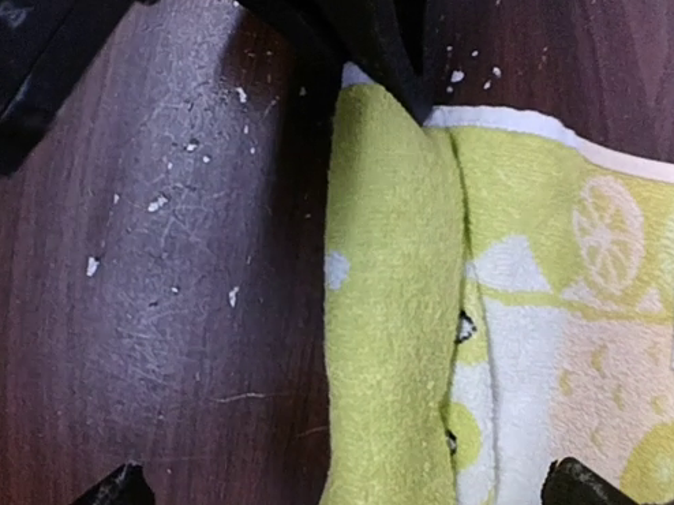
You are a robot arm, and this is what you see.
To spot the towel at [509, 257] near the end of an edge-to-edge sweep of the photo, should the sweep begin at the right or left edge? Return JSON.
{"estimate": "left"}
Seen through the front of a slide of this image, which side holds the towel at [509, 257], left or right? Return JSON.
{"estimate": "right"}
